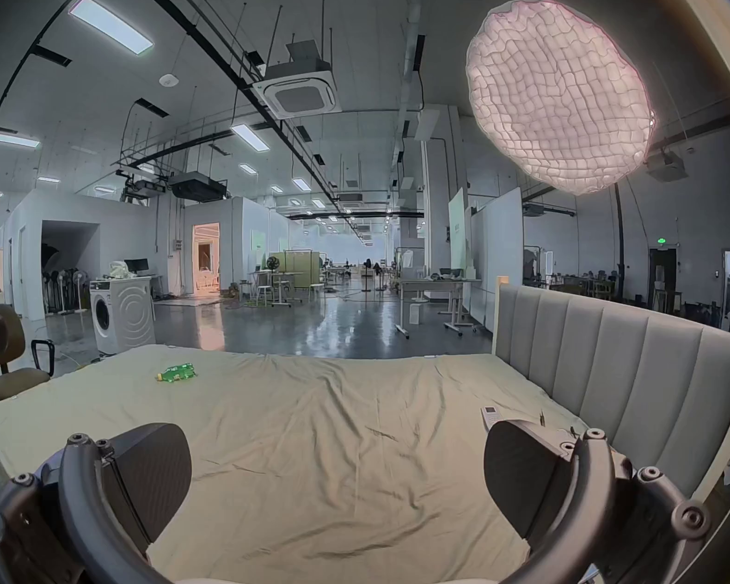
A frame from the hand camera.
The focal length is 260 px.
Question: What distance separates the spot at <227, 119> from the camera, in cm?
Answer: Approx. 494 centimeters.

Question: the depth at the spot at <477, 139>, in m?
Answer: Approx. 6.34 meters.

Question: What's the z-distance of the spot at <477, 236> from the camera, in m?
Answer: Approx. 3.94 meters.

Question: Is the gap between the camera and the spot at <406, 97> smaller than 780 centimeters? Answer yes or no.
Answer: Yes.

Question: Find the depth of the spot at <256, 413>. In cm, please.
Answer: Approx. 68 centimeters.

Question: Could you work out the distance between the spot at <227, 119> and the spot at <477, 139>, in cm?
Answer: Approx. 671 centimeters.

